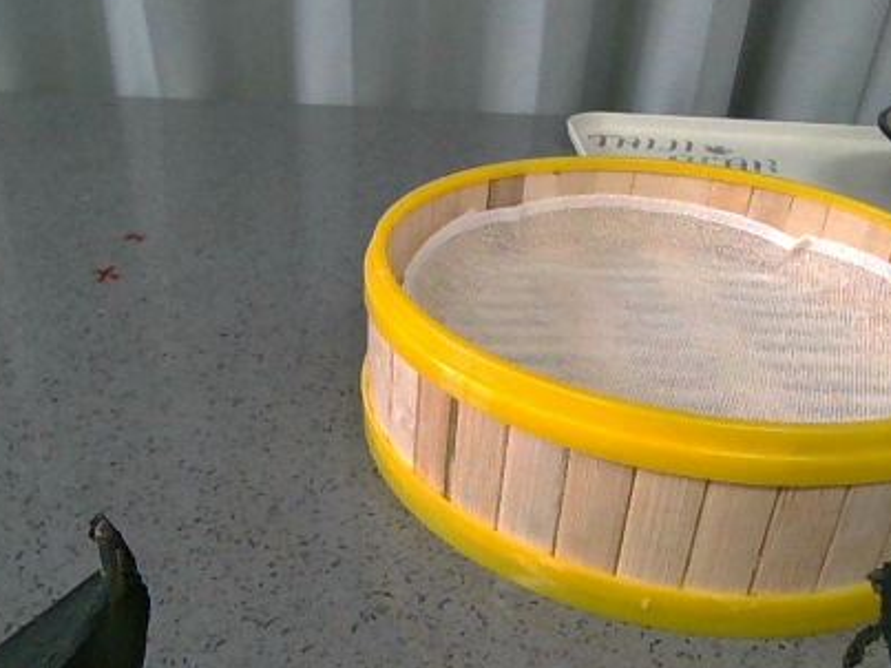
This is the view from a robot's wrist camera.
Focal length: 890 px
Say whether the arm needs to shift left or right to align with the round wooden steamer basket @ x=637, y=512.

right

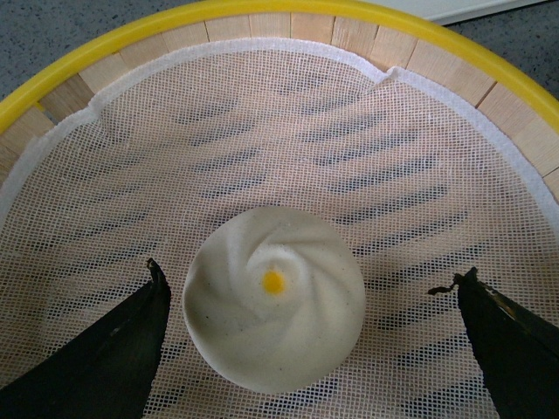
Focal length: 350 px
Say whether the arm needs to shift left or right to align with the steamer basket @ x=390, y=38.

right

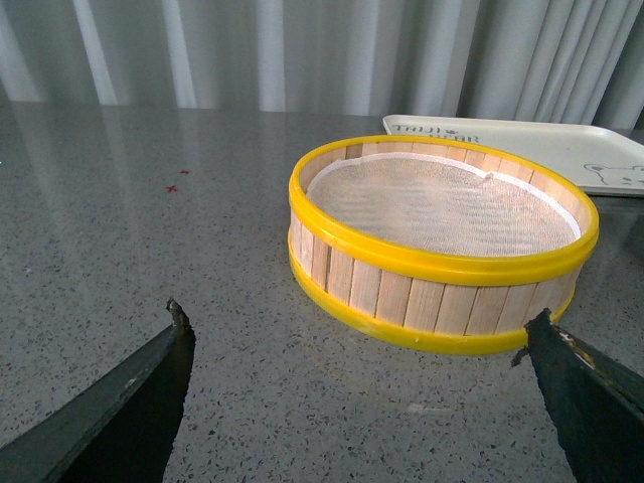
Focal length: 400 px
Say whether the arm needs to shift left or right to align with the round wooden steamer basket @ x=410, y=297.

right

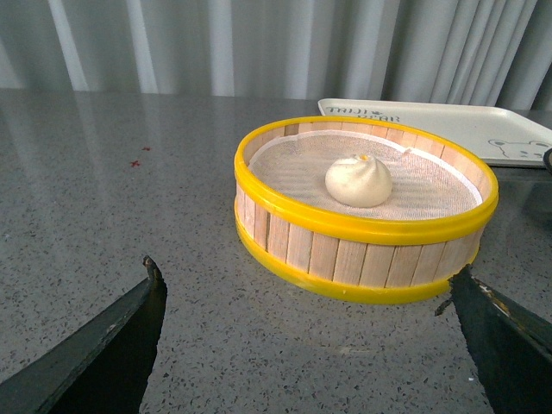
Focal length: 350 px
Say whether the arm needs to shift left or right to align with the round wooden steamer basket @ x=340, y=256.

right

